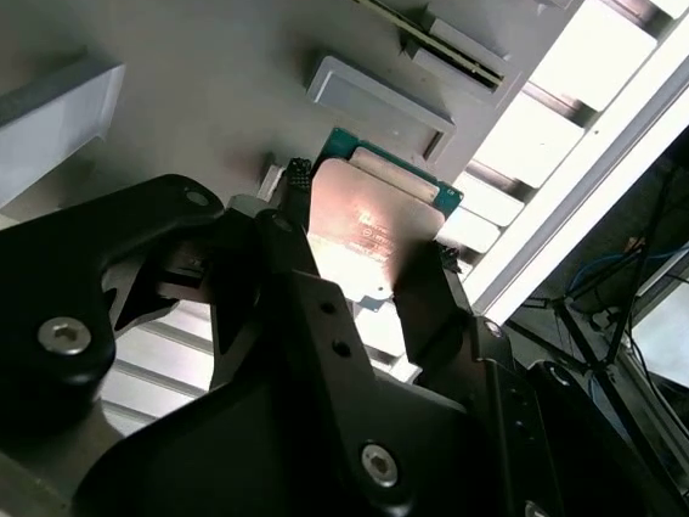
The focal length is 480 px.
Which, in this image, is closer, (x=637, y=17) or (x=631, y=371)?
(x=637, y=17)

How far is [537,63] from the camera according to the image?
18.6cm

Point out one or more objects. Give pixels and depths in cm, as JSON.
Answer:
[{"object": "grey parts holder", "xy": [370, 102], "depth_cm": 18.4}, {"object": "cpu", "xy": [373, 222], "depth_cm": 14.7}]

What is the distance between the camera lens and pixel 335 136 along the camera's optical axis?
135 millimetres

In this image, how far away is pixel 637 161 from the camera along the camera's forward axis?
0.216 metres

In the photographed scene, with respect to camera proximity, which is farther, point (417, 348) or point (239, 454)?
point (417, 348)

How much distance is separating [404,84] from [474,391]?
132 mm

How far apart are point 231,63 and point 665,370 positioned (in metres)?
1.452

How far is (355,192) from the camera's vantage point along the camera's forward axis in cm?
14.1

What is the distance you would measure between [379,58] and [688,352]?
4.584 ft

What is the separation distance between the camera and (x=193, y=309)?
261 millimetres

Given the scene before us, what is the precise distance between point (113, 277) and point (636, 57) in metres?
0.207

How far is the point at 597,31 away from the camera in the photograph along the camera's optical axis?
186 millimetres

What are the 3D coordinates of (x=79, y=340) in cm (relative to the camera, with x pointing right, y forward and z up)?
(-3.6, 6.4, -1.1)

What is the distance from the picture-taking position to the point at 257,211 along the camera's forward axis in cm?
11.8

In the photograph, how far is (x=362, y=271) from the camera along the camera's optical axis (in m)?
0.157

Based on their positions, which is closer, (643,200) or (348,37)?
(348,37)

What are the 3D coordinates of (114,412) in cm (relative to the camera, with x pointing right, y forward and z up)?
(-14.9, 30.6, -10.0)
